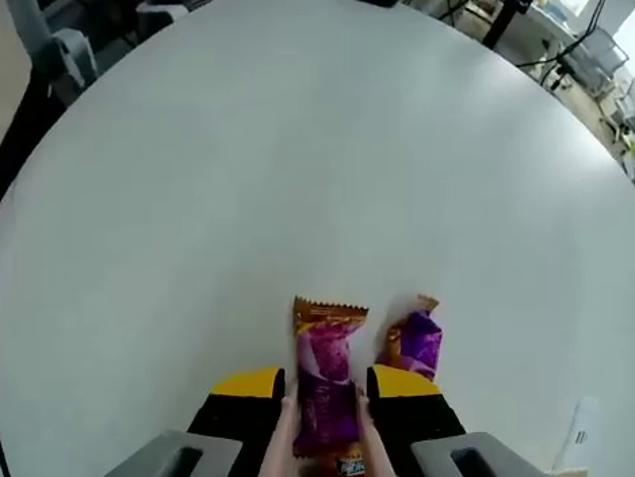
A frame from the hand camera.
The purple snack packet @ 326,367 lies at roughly 12.8 cm from the camera.
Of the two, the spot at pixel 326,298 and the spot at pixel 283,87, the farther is the spot at pixel 283,87.
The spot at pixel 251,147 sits 18.8 cm from the camera.
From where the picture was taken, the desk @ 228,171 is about 17.9 cm away.
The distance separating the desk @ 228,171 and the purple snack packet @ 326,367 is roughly 13.4 cm.
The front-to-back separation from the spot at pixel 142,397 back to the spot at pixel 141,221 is 3.7 cm.
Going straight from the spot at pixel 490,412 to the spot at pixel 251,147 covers 24.8 cm.
